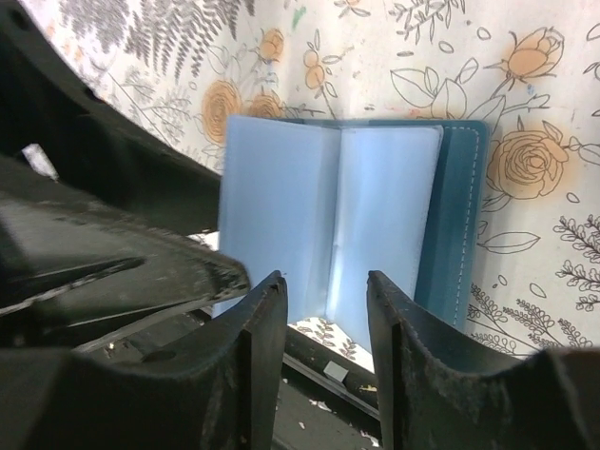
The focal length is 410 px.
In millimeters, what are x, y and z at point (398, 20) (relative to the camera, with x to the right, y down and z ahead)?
(44, -91, 180)

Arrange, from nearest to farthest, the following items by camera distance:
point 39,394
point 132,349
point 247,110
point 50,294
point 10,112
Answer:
point 39,394, point 50,294, point 10,112, point 247,110, point 132,349

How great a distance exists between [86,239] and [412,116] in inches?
5.33

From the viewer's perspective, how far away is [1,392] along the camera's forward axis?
34 mm

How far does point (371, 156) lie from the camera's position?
0.575ft

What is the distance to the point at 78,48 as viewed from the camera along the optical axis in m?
0.403

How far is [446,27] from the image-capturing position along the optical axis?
16.6 centimetres

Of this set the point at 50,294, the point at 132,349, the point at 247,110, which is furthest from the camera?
the point at 132,349

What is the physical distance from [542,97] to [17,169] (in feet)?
0.559

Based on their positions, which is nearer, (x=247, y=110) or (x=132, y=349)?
(x=247, y=110)

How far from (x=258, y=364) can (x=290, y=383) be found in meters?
0.162

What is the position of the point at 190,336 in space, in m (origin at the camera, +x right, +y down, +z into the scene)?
(-0.024, 0.025, 0.093)

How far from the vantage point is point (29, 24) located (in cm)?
16.1

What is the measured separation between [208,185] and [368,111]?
82 mm

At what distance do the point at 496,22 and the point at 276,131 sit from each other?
0.096 metres

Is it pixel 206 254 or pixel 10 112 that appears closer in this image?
pixel 206 254

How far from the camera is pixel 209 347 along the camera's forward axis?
0.082 meters

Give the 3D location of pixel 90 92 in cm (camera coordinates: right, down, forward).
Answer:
(-8.3, -5.3, 16.9)

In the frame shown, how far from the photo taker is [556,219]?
0.143 meters

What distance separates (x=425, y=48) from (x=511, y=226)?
0.084 metres

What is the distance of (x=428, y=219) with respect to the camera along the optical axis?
0.535 feet

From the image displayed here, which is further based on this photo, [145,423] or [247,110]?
[247,110]

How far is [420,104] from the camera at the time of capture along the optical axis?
17.6cm
